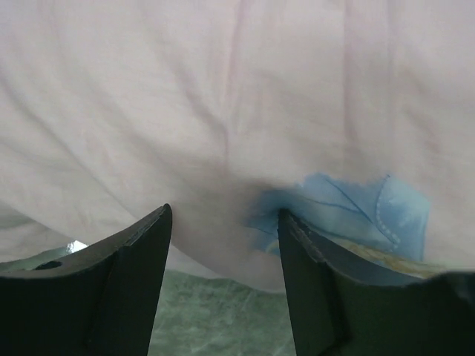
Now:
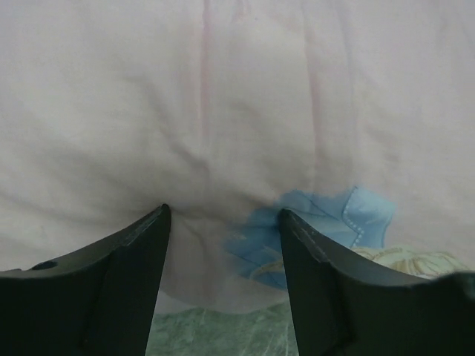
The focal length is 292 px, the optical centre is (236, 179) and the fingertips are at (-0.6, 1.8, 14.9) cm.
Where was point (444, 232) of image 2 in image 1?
out of view
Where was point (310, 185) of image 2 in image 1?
[337, 168]
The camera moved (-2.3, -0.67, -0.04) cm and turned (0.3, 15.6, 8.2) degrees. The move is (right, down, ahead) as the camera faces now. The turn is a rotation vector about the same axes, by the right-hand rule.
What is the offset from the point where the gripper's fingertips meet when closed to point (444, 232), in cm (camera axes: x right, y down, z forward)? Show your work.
Same point in image 1: out of view, so can't triangulate
Depth ≈ 14.3 cm
Right of the camera = (x - centre x) · depth / focal length = (444 - 236) · 14.3 / 292 = 10.2 cm
Down from the camera = (y - centre y) · depth / focal length = (232 - 179) · 14.3 / 292 = 2.6 cm
Offset = (right, down, depth) - fingertips = (10.2, 2.6, 14.3) - (-0.6, 1.8, 14.9) = (10.8, 0.8, -0.6) cm
Would closing now pinch that exact spot? no
